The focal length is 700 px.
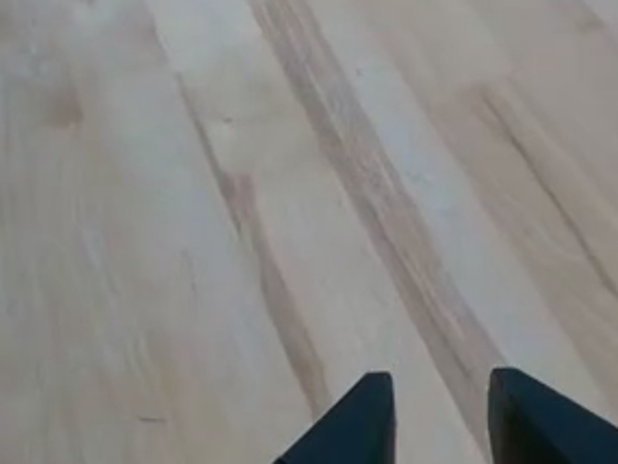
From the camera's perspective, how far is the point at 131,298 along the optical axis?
0.936 feet

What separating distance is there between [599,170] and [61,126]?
24.2 cm

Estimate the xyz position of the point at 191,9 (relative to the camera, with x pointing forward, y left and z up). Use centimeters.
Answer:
(36.8, 5.8, 11.2)

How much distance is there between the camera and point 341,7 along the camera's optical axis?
0.35m

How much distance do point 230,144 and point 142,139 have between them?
4.2 centimetres

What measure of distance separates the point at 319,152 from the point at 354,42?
6.6 cm

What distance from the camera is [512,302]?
0.831 feet

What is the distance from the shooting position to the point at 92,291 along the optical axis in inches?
11.44

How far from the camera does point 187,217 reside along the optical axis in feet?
0.99

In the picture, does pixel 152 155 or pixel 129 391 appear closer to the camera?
pixel 129 391

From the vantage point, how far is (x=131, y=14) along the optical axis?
1.228ft

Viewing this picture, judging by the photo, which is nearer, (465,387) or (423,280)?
(465,387)

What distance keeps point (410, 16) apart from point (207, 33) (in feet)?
0.33

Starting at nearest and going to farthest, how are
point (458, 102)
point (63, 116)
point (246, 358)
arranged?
point (246, 358), point (458, 102), point (63, 116)

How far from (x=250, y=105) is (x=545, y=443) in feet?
0.89

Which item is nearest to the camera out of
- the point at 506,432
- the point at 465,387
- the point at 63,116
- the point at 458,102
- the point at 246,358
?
the point at 506,432

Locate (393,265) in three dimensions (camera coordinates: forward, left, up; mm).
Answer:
(271, -33, -13)

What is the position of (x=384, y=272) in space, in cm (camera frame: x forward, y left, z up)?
(27.0, -3.0, -1.6)

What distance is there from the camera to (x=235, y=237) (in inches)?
11.47

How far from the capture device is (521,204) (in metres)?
0.27

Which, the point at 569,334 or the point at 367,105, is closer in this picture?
the point at 569,334

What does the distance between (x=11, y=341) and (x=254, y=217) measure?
0.11 meters

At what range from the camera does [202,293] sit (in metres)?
0.28
